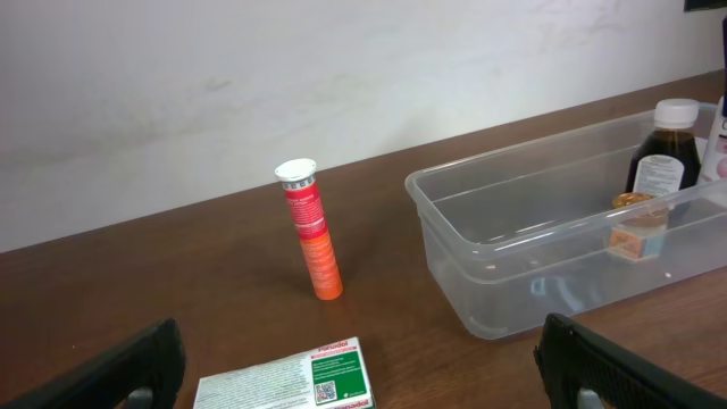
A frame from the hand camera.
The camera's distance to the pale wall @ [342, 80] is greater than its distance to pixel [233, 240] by 98 millimeters.
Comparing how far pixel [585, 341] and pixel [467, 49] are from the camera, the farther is pixel [467, 49].
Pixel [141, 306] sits 401 millimeters from the camera.
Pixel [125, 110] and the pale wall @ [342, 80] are 326 millimeters apart.
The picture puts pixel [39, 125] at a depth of 520 millimeters.
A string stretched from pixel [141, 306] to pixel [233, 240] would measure 130 millimeters.
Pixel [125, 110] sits 537 millimeters from the camera.
